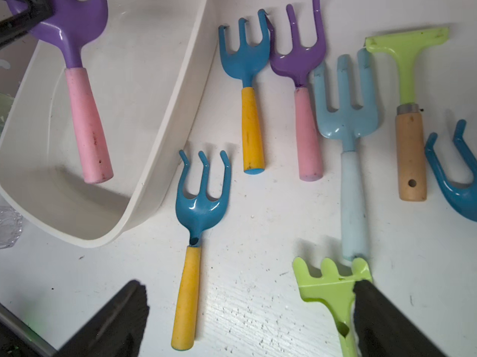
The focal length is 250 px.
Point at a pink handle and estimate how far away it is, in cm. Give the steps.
Pixel: (98, 171)
Edge pixels: (75, 67), (100, 182)
Size in the image = sqrt((100 - 75)**2 + (182 - 67)**2) = 118 px
Real size ~ 9.3 cm
Distance = focal length * real size / size in the image = 250 * 9.3 / 118 = 19.7 cm
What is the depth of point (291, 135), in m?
0.31
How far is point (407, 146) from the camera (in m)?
0.25
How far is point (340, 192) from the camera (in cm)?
28.0
